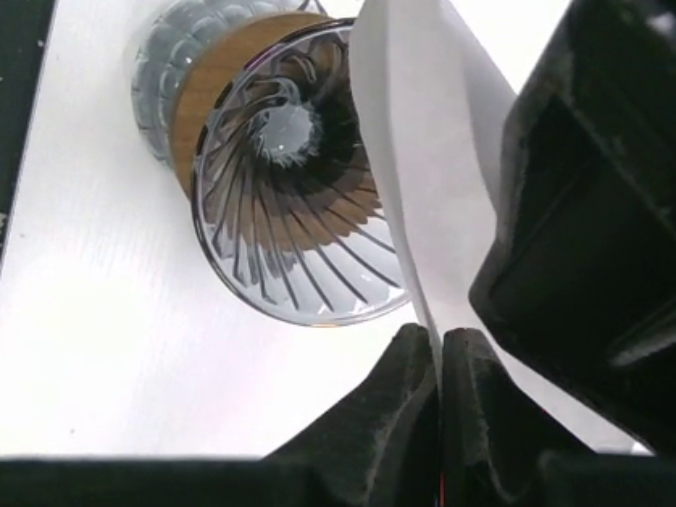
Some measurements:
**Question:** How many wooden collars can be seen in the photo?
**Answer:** There is one wooden collar.

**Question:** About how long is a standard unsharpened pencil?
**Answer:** About 19 cm

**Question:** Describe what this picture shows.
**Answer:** A black gripper holds a white paper filter next to a ribbed clear glass dripper with a wooden collar, set over a glass vessel on a white surface.

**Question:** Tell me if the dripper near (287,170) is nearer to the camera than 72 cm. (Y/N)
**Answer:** Y

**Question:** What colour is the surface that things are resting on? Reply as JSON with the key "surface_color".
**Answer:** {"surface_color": "white"}

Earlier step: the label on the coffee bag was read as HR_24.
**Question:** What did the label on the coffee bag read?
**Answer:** It read HR_24.

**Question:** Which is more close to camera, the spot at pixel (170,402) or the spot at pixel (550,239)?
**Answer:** the spot at pixel (550,239)

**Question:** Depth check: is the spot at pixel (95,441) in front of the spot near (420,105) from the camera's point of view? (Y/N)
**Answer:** N

